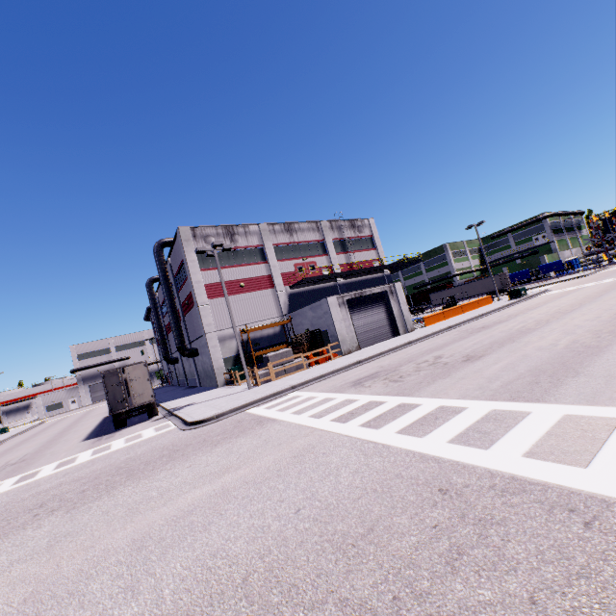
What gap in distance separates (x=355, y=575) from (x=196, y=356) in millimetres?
30857

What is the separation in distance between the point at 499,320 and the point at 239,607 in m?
24.0

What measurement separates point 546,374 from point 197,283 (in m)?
25.8

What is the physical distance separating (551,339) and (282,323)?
20.9 meters

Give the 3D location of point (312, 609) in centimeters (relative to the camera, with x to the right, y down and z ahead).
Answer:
(5, 323, 330)

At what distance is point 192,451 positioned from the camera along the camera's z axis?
10.5 m

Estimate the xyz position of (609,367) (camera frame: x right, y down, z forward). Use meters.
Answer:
(7.57, 1.48, 7.73)

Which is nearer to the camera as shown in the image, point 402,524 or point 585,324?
point 402,524

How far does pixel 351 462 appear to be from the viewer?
21.2 ft

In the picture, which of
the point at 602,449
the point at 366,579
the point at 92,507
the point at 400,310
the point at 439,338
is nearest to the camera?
the point at 366,579

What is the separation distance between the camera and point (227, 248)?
2150 cm

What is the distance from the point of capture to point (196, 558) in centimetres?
471

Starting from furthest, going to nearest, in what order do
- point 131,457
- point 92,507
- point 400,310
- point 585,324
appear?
point 400,310 → point 585,324 → point 131,457 → point 92,507

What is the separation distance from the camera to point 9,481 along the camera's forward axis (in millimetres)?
13883

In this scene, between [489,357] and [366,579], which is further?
[489,357]

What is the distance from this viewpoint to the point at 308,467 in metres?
6.80

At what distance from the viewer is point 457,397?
337 inches

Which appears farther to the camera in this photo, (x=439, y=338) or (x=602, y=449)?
(x=439, y=338)

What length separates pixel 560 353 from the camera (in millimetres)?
10008

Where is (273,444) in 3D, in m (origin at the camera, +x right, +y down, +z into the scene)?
(-1.00, 3.97, 8.98)

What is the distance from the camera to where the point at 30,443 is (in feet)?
89.6

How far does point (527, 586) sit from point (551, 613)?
28 centimetres

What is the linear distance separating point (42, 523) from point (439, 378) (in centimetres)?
1229
